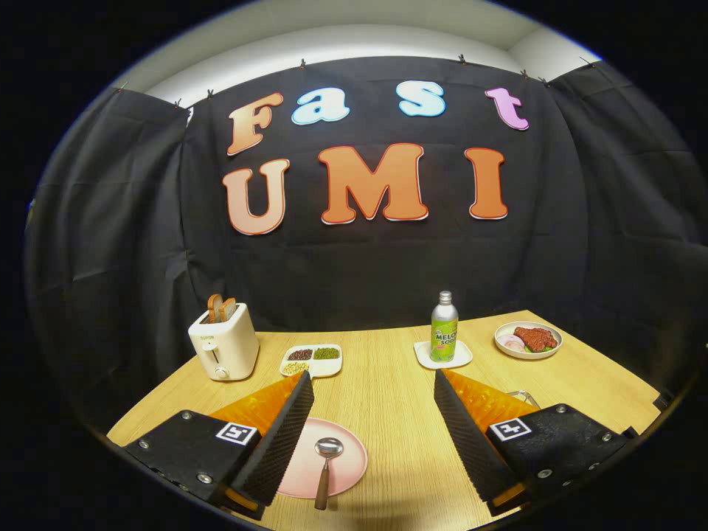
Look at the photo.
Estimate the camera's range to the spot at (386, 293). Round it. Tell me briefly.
83 cm, roughly.

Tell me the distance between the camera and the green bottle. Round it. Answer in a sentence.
I'd say 48 cm.

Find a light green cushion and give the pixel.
I can't answer that: there isn't a light green cushion in the photo.

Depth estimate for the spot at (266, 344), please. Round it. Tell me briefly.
Roughly 70 cm from the viewpoint.

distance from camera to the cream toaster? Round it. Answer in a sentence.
It's about 46 cm away.

